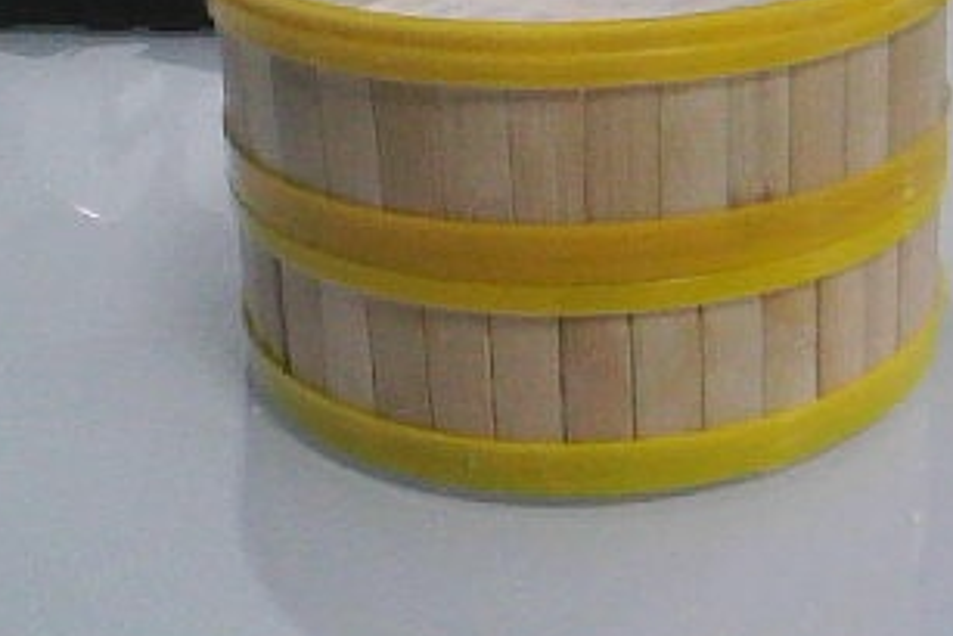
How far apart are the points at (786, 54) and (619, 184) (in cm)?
5.2
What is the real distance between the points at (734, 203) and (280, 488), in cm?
14.8
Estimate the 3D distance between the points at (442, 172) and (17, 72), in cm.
45.5
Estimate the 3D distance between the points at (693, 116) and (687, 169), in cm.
1.3
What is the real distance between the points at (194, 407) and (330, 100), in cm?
12.7
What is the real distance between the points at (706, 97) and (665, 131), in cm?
1.3
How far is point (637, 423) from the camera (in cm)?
39.3
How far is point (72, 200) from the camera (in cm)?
59.0
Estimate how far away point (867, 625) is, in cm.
36.1
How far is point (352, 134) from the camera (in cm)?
37.8
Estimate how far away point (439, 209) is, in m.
0.376
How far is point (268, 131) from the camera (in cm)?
40.0
